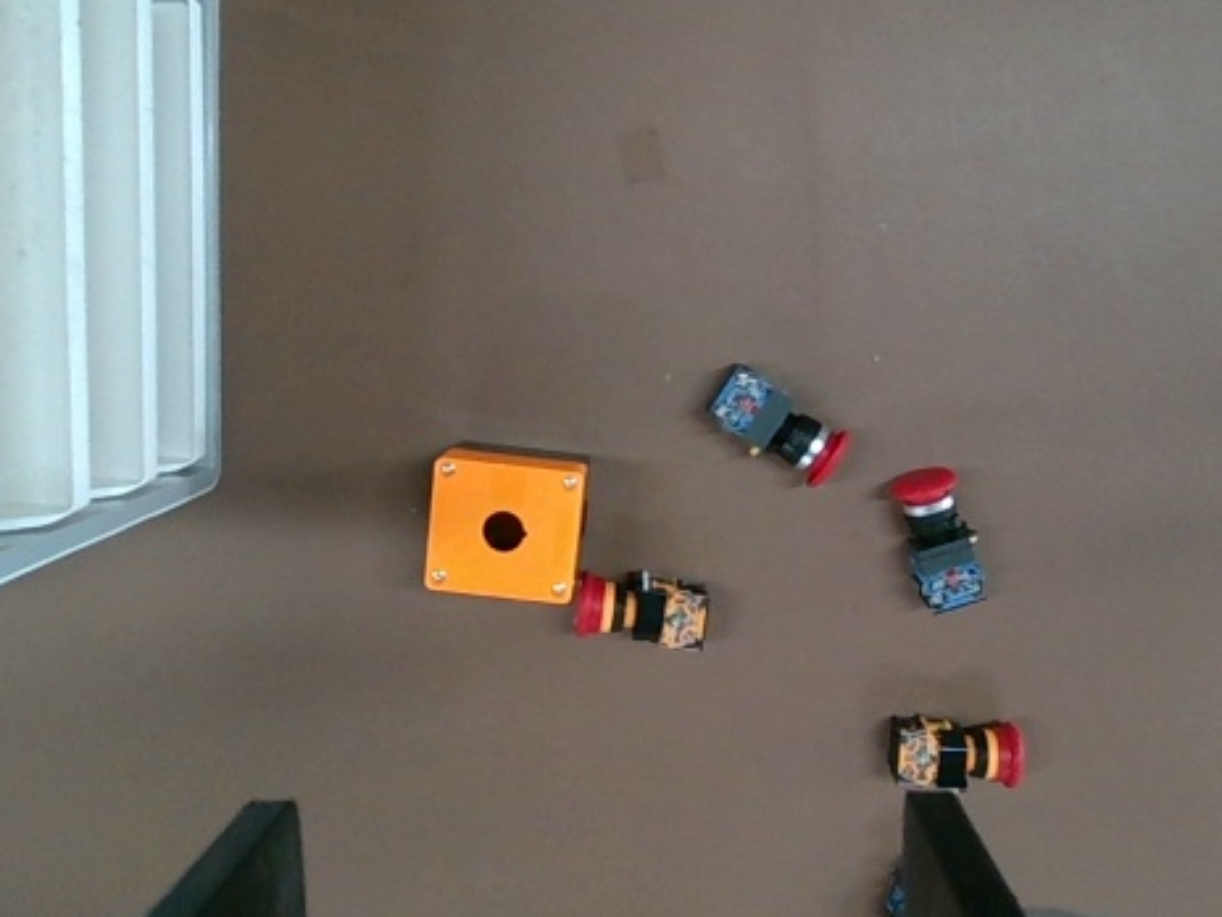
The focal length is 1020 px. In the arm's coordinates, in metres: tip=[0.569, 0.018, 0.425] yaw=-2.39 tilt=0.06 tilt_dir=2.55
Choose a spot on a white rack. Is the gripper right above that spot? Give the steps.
White rack: pixel (9, 238)
Spot straight below the gripper: (644, 432)
Error right in the image ~ -0.256 m
Error up in the image ~ 0.108 m
Image right, in the arm's axes = (cos(yaw), sin(yaw)) = (cos(-2.39), sin(-2.39)) = (-0.731, -0.683)
Image up, in the arm's axes = (-sin(yaw), cos(yaw)) = (0.683, -0.731)
Move = error right * image right + error up * image up = -0.256 * (-0.731, -0.683) + 0.108 * (0.683, -0.731) = (0.261, 0.096) m
Target = tip + move = (0.569, 0.018) + (0.261, 0.096) = (0.830, 0.114) m
Length of the move = sqrt(0.261**2 + 0.096**2) = 0.278 m
Lined up (within 0.02 m)? 0.278 >= 0.02, so no
